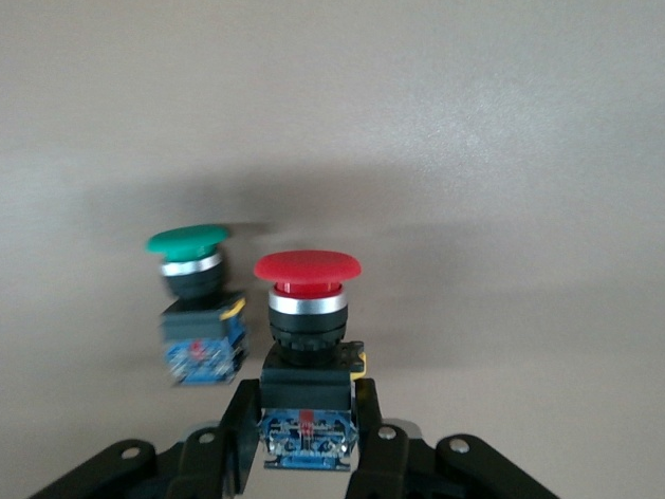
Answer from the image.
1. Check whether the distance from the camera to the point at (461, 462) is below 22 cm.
yep
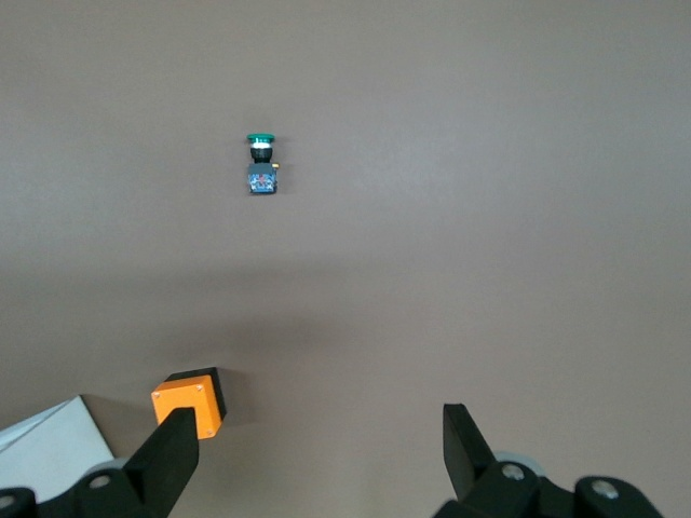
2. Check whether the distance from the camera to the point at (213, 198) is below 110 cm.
yep
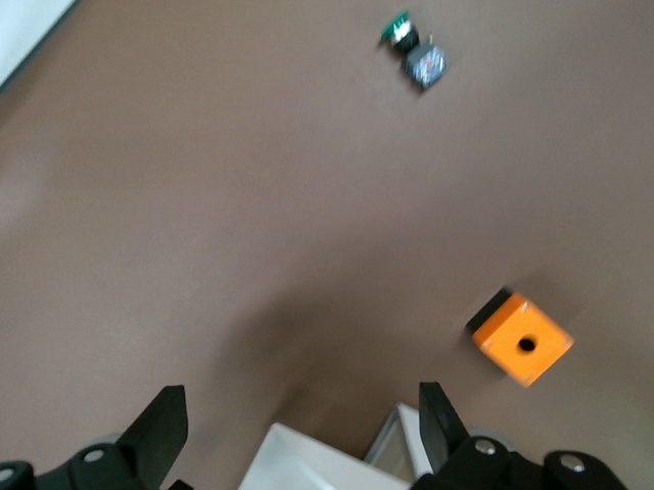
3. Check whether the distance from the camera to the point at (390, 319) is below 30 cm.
nope
